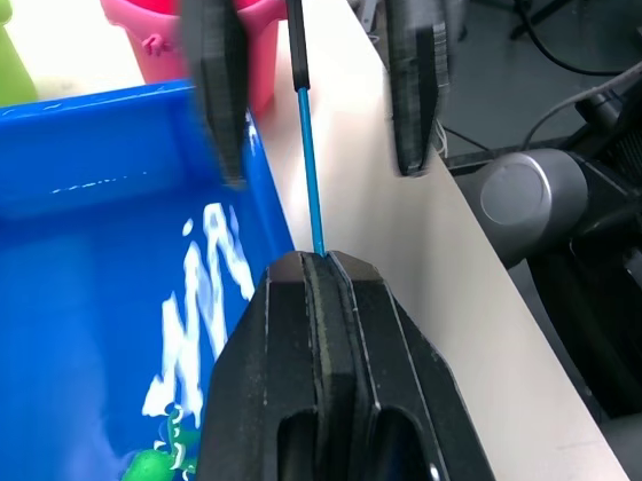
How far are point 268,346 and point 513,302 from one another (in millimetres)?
243

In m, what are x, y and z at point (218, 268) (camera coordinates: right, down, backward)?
(-0.058, 0.016, -0.248)

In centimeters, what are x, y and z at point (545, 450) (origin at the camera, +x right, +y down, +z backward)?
(11.2, 10.6, -22.7)

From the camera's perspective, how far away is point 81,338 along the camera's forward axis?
9.01 inches

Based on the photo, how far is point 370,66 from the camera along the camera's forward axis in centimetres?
37.8

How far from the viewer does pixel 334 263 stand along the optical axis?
0.081m

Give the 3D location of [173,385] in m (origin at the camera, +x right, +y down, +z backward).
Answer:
(-0.072, 0.070, -0.216)

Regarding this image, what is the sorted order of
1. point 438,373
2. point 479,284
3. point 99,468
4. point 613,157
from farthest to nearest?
1. point 613,157
2. point 479,284
3. point 99,468
4. point 438,373

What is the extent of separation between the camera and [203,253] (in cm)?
25.2

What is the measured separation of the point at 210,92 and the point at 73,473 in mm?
187

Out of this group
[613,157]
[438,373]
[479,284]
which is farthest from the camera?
[613,157]

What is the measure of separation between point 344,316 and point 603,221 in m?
0.417

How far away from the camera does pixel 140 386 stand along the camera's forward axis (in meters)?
0.216

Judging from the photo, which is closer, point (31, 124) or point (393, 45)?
point (393, 45)

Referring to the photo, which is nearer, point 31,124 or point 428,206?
point 31,124

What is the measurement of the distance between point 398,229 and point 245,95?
0.195 meters

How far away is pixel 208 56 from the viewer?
0.345 feet

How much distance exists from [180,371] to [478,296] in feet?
0.573

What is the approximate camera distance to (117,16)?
0.829 feet

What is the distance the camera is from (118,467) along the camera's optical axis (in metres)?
0.198

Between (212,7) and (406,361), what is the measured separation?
0.310 feet

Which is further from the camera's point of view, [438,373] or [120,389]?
[120,389]

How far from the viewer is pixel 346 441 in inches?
2.41
